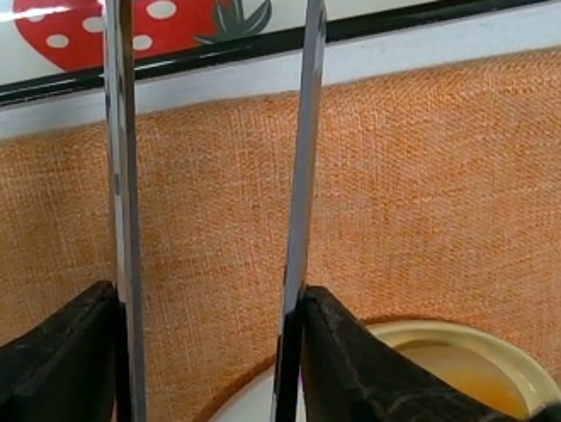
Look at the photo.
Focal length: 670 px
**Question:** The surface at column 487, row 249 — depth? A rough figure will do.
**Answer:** 0.27 meters

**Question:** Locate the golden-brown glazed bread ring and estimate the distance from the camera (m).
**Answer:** I can't tell, because I don't see any golden-brown glazed bread ring.

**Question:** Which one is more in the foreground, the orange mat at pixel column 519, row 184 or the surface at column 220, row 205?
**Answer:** The surface at column 220, row 205

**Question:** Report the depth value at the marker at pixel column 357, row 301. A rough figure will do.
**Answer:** The camera can't see the marker from here.

